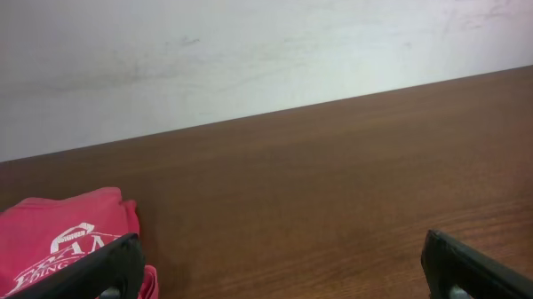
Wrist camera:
The pink fabric @ [54, 230], left or right of the fingertips, and how much, in centimeters? Number only. Count right as positive.
-24.2

How far ahead of your fingertips is the pink fabric @ [54, 230], counting only the way the gripper faces, in centimeters? Number only.
15.8

